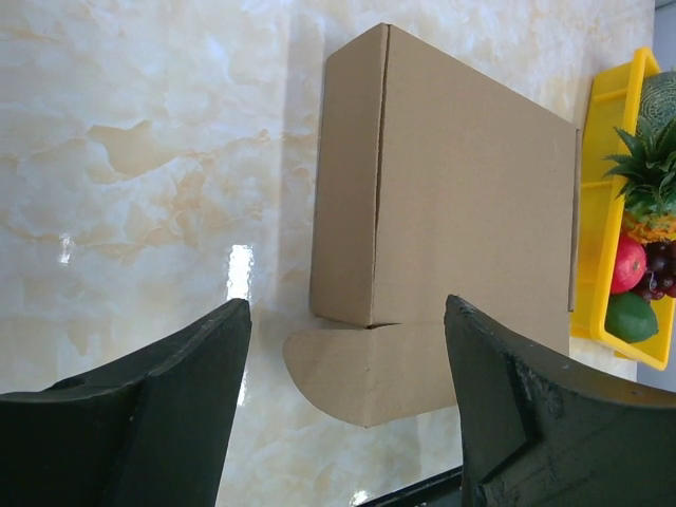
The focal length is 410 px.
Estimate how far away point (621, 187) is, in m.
0.461
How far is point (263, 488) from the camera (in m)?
0.272
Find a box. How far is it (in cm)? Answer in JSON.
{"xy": [465, 190], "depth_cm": 29.0}
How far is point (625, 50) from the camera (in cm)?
62.5
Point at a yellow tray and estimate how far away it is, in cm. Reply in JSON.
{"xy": [604, 127], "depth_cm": 51.4}
